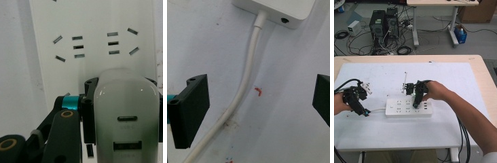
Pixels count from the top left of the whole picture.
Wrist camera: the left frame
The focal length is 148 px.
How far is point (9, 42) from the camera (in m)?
0.14
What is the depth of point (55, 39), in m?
0.11
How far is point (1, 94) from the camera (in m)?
0.14
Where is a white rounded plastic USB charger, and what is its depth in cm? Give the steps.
Pixel: (126, 115)
Edges: (94, 115), (159, 115)
Apparent span = 159 − 94 = 65 px
Physical span ≈ 3.1 cm
Depth = focal length × physical span / apparent span = 148 × 3.1 / 65 = 7.1 cm
